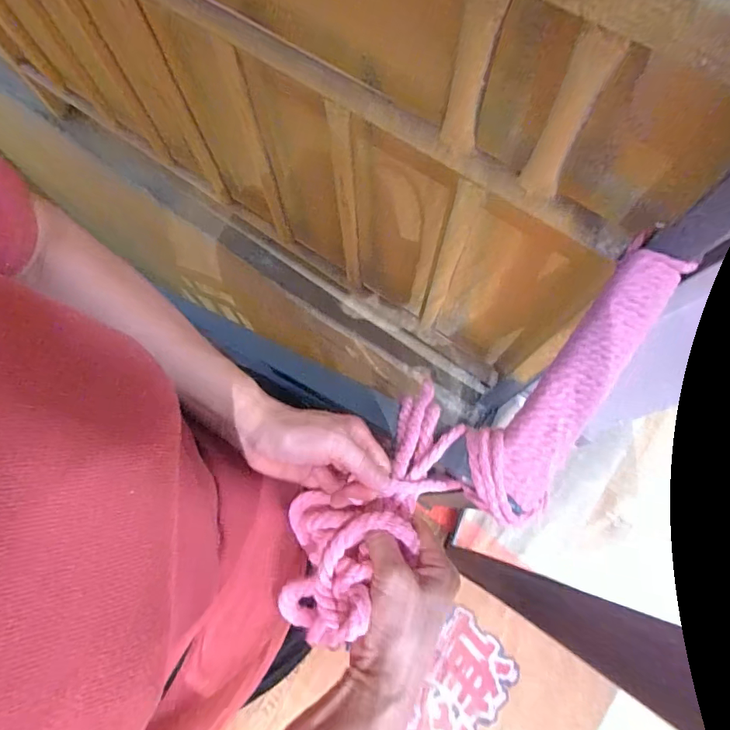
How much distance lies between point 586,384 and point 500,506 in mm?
132

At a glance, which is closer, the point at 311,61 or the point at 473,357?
the point at 311,61

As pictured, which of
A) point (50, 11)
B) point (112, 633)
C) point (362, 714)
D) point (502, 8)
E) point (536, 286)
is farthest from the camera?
point (50, 11)

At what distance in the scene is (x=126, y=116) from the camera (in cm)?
110.2

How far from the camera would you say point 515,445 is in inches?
15.03

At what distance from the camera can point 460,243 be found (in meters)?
0.65

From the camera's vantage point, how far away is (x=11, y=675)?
0.494 ft

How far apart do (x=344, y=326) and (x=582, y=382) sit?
865 millimetres

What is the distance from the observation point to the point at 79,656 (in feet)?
0.56

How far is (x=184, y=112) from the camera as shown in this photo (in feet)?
3.04

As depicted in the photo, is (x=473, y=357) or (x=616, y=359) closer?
(x=616, y=359)

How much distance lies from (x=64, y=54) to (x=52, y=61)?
5.31 inches

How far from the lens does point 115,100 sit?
107.7cm

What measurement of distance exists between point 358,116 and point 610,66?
0.31 m

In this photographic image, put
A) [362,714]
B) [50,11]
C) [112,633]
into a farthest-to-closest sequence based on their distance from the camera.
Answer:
[50,11] > [362,714] > [112,633]

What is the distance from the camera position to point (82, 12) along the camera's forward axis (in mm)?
826

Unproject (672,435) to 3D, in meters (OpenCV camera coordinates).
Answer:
(0.699, 0.160, 1.015)

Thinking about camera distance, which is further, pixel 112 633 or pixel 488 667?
pixel 488 667

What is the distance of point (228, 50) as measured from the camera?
2.123ft

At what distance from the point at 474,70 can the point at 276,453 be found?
38.6 cm

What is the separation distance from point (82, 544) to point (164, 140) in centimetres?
116.2

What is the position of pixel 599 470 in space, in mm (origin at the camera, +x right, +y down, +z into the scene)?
(569, 255, 1083)

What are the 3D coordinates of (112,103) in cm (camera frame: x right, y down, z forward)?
(-62.0, -64.3, 110.0)
